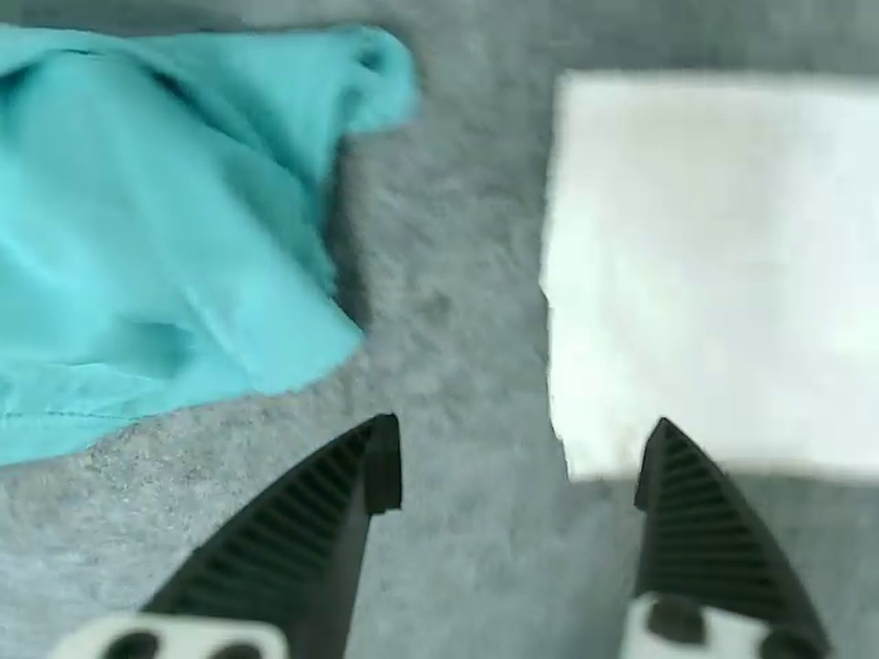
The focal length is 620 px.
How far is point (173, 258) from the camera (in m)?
0.19
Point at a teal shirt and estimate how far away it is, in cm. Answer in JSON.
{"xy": [153, 234], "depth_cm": 18.7}
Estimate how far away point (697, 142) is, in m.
0.21
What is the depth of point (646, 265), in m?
0.22
